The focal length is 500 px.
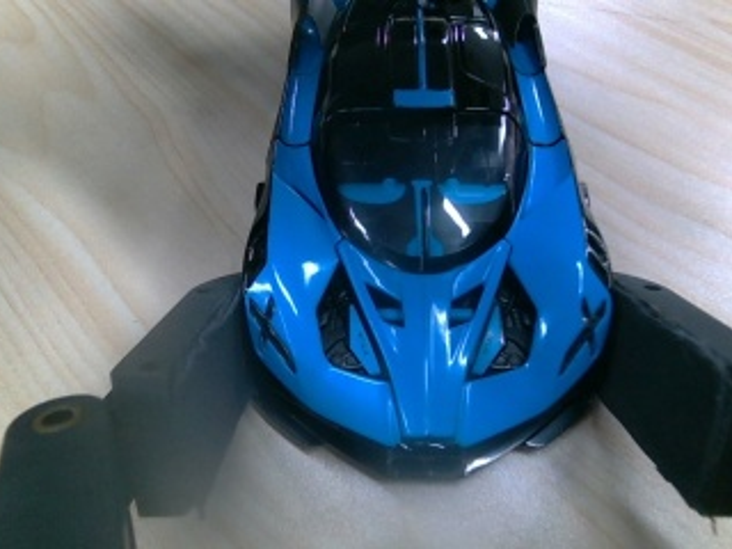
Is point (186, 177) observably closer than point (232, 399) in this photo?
No

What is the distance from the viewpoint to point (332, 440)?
76 mm

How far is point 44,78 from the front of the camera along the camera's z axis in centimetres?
15.5

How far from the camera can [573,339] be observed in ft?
0.25

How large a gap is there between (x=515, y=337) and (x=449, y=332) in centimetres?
1.1

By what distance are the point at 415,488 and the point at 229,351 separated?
0.04 metres

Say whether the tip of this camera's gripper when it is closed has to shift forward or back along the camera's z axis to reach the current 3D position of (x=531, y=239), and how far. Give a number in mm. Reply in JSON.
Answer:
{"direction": "back", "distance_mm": 32}

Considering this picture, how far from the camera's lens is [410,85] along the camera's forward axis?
0.09m

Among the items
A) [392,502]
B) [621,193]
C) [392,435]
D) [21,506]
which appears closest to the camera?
[21,506]

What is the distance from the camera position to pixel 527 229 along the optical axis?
81mm

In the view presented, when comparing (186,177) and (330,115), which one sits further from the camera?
(186,177)

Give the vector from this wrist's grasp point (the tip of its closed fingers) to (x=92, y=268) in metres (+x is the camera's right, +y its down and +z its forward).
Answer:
(-0.077, -0.008, 0.008)

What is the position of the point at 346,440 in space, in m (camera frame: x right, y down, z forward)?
(-0.003, 0.025, 0.075)

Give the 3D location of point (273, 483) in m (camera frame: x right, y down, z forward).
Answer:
(-0.017, 0.040, 0.095)

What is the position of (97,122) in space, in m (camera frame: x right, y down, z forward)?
(-0.078, -0.044, 0.145)

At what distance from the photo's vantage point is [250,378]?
8.7 cm

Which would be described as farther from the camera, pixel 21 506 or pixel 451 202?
pixel 451 202

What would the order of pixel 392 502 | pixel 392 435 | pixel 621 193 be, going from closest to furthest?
pixel 392 435 → pixel 392 502 → pixel 621 193

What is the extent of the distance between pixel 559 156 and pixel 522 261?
0.076 feet

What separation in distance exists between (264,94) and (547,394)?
0.389 ft

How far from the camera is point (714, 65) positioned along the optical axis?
0.492 feet

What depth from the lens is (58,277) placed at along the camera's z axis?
0.12 metres

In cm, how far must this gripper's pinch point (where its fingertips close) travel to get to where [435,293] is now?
3.5

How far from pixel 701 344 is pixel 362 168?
0.184ft

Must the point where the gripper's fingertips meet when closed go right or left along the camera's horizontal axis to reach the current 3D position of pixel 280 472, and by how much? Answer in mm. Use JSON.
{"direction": "left", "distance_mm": 28}

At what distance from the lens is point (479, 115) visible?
8.5cm

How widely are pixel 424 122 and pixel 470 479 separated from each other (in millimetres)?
66
